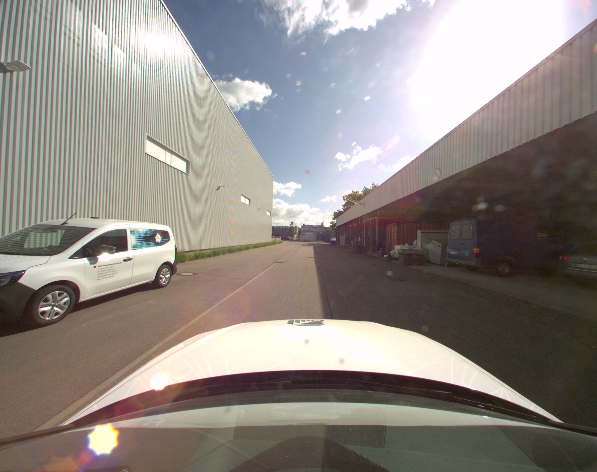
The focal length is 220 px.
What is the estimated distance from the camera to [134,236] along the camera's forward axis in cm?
537

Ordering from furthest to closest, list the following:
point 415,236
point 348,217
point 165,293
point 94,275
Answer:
point 348,217, point 415,236, point 165,293, point 94,275

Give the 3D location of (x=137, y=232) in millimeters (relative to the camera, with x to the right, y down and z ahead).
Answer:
(-4060, -43, 5489)

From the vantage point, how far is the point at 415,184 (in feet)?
38.1

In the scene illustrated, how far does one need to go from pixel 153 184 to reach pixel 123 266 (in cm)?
948

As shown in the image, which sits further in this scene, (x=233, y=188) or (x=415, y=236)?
(x=233, y=188)

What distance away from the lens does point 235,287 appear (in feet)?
22.3

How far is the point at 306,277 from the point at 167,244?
4.67 metres

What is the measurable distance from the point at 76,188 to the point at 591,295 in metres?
16.7

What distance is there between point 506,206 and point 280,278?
22746 mm

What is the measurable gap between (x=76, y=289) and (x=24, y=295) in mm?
766

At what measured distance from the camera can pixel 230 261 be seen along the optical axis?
13.2 metres

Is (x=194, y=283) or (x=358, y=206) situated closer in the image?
(x=194, y=283)

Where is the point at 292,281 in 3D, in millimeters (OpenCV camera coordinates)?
(-337, 1588, 7619)

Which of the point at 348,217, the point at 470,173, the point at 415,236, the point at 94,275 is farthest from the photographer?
the point at 348,217

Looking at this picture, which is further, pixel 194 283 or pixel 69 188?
pixel 69 188

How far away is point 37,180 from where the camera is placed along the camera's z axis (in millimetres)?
7244

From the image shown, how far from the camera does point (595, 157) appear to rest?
369 inches

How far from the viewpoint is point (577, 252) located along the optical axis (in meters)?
6.55

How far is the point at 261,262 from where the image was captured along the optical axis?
13.7 metres

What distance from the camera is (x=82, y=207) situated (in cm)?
868

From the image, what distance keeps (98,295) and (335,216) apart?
53733mm

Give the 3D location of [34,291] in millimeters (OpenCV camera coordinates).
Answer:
(-3967, 834, 3310)
